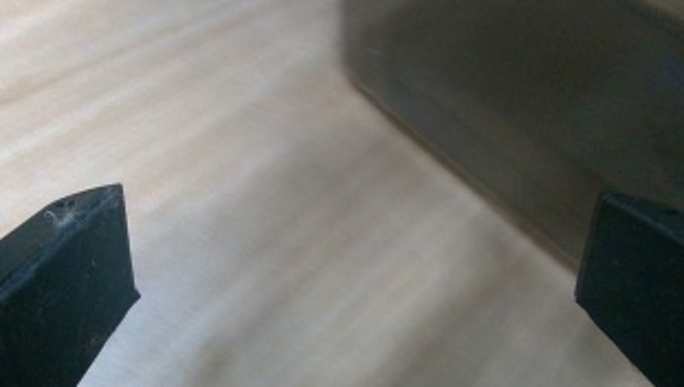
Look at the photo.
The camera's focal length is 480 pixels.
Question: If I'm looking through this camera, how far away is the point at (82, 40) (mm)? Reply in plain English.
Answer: The point at (82, 40) sits 170 mm from the camera.

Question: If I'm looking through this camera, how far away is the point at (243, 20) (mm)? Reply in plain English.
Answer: The point at (243, 20) sits 182 mm from the camera.

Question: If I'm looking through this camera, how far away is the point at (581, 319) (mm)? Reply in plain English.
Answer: The point at (581, 319) sits 134 mm from the camera.

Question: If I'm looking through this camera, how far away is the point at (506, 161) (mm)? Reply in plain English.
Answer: The point at (506, 161) sits 159 mm from the camera.

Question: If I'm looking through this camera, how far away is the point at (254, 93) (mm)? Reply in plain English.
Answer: The point at (254, 93) sits 164 mm from the camera.

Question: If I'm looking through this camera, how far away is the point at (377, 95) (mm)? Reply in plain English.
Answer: The point at (377, 95) sits 168 mm from the camera.

